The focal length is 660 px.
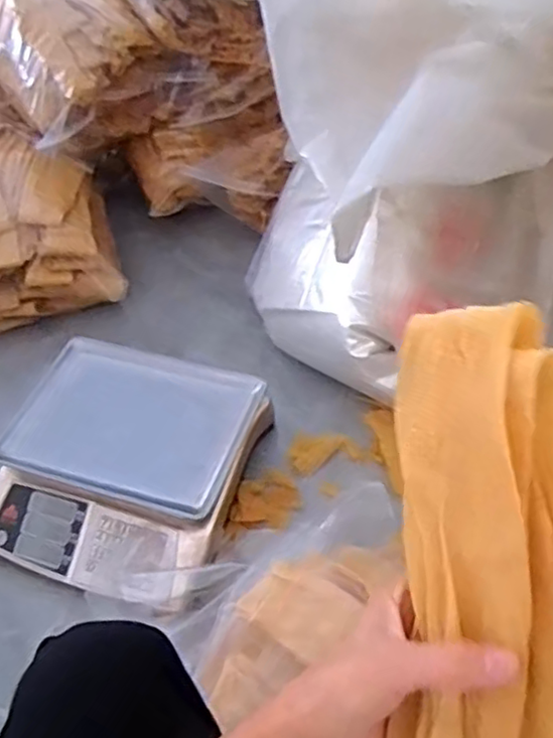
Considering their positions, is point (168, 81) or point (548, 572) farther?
point (168, 81)

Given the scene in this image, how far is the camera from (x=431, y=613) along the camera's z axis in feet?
1.08

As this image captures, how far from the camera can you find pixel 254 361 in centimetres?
115.2

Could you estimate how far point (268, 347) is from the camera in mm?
1161

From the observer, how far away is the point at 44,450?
957 mm

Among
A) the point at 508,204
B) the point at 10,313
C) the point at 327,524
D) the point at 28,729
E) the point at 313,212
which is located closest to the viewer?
the point at 28,729

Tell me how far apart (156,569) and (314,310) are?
0.41 m

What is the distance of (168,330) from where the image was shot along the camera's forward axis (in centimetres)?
122.3

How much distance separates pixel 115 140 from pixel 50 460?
26.86 inches

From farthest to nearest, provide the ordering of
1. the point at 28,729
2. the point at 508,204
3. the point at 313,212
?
the point at 313,212 > the point at 508,204 > the point at 28,729

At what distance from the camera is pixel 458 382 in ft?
1.11

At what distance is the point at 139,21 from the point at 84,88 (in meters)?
0.15

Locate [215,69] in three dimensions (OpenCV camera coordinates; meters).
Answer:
(-0.111, -0.544, 1.196)

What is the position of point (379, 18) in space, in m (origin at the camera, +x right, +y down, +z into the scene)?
(0.134, -0.458, 0.852)

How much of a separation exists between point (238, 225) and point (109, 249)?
255mm

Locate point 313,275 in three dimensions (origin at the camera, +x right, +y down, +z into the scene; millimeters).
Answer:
(56, -141, 986)

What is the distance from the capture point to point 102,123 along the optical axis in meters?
1.25

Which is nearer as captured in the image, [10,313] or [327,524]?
[327,524]

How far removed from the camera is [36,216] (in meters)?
1.14

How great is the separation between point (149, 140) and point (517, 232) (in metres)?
0.75

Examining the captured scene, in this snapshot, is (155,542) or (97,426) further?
(97,426)

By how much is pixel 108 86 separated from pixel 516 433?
1.07m

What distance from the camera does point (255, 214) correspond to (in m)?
1.26
